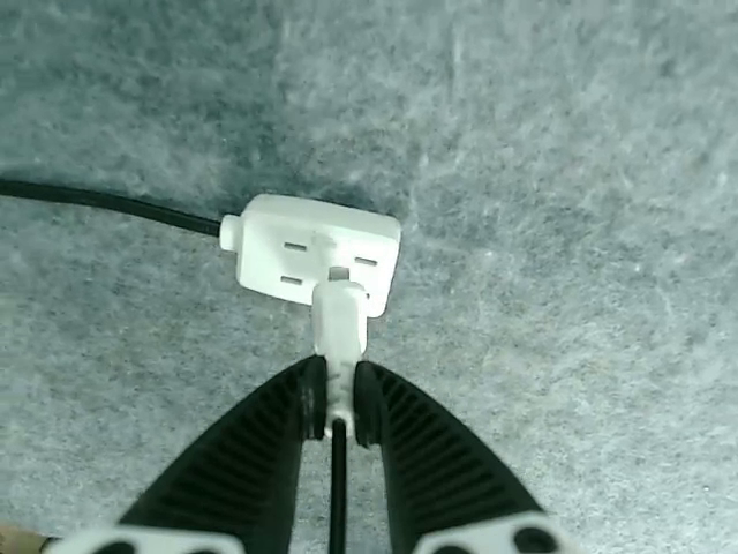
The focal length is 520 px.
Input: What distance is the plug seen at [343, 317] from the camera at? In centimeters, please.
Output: about 13.4 centimeters
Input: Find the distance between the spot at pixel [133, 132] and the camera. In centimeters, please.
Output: about 15.9 centimeters
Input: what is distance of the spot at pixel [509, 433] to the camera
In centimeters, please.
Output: about 21.5 centimeters
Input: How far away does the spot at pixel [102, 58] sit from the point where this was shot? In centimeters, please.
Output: about 15.0 centimeters
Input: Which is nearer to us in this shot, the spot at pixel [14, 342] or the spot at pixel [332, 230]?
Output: the spot at pixel [332, 230]
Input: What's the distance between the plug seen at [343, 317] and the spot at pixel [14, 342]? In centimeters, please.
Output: about 14.0 centimeters
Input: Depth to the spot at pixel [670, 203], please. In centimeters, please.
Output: about 17.0 centimeters
